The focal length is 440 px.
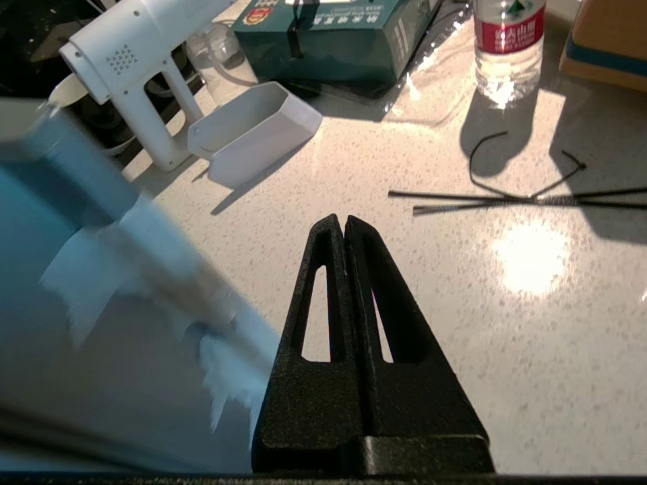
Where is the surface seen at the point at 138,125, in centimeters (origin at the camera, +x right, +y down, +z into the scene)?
(-24.1, -15.2, 55.7)

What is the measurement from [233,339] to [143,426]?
0.041 metres

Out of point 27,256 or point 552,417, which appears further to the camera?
point 552,417

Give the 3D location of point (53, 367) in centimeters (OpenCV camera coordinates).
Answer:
(-7.0, 3.3, 11.1)

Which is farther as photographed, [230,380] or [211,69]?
[211,69]

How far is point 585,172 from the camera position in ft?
1.404

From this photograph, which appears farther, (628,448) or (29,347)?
(628,448)

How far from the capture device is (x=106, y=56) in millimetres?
480

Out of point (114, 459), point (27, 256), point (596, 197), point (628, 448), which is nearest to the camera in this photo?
point (27, 256)

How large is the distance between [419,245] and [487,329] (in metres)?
0.103

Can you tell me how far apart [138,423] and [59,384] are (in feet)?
0.116

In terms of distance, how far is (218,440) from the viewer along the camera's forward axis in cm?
17.8

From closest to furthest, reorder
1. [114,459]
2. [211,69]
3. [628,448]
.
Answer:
[114,459]
[628,448]
[211,69]

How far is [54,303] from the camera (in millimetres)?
107

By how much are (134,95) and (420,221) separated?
0.377 m

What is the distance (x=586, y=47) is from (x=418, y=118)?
0.182 m

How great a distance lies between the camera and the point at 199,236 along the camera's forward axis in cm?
52.5

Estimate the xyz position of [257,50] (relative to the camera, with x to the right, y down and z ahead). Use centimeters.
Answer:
(-9.5, -27.4, 62.0)

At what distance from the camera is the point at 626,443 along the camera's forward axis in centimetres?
30.1

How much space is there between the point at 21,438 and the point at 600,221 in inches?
17.16

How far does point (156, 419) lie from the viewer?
0.147 metres

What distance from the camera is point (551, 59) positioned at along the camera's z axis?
526 millimetres

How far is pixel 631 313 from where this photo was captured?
1.134 ft
